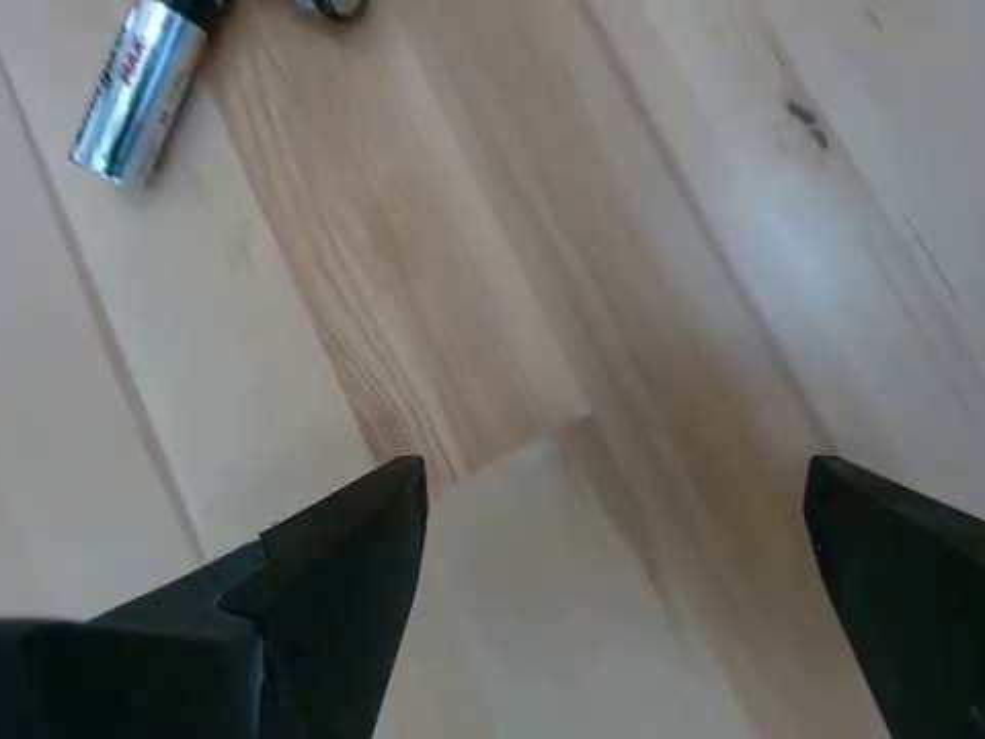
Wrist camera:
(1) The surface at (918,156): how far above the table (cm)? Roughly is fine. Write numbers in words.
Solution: Zero centimetres
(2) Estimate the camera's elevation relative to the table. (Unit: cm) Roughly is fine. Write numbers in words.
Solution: Twelve centimetres
